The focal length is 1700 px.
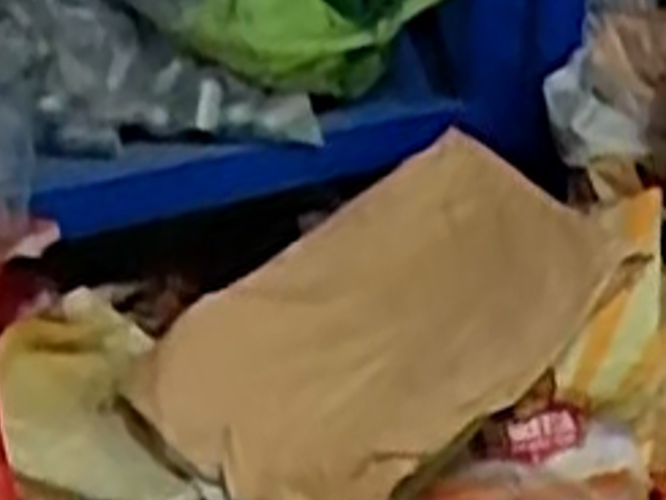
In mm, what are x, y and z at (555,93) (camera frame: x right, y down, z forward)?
(262, -184, 2000)

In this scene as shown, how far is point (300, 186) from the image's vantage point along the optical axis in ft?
7.470

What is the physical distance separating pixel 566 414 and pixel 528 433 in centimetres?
4.8

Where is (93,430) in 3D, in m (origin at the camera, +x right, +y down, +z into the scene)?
(-0.249, 0.189, 1.773)

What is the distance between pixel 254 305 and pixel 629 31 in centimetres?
53.5

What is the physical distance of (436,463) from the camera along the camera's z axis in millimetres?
1713

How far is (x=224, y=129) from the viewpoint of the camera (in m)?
2.044

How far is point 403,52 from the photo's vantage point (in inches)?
82.66

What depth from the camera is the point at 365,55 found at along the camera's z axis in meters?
2.069

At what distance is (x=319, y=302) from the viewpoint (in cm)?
191.7

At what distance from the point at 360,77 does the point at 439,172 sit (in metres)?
0.191

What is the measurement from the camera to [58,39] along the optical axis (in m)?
2.202

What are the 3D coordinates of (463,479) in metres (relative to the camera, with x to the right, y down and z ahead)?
(0.137, 0.242, 1.775)

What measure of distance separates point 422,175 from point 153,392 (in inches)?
16.29

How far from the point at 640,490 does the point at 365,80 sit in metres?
0.604

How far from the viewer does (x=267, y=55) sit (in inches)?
82.63

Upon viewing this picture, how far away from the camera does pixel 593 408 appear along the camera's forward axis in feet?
5.861

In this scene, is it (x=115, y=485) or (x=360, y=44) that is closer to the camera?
(x=115, y=485)

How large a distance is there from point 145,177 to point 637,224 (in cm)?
59.6
